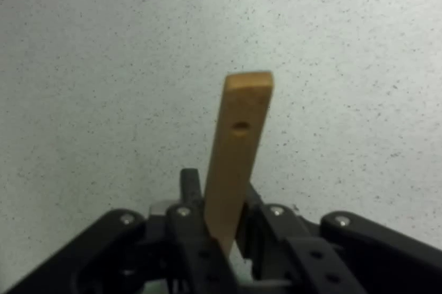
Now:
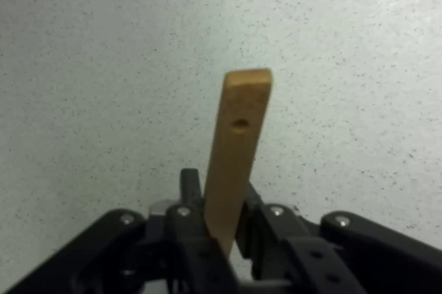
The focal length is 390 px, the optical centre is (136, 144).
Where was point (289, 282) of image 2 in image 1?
on the gripper
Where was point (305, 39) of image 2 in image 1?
out of view
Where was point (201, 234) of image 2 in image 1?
on the gripper
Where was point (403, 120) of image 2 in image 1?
[387, 53]
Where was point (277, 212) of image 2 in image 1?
on the gripper
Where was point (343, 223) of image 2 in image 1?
on the gripper
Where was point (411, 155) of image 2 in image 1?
[395, 86]
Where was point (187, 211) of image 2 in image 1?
on the gripper
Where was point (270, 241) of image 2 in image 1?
on the gripper
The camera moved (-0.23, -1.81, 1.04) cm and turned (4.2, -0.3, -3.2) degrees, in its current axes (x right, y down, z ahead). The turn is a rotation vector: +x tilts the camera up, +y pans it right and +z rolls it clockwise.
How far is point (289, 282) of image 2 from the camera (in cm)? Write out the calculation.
Same point in image 1: it moves with the camera, so can't triangulate
Depth ≈ 9.5 cm
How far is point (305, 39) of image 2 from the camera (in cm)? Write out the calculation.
Same point in image 1: out of view, so can't triangulate
Depth ≈ 30.6 cm
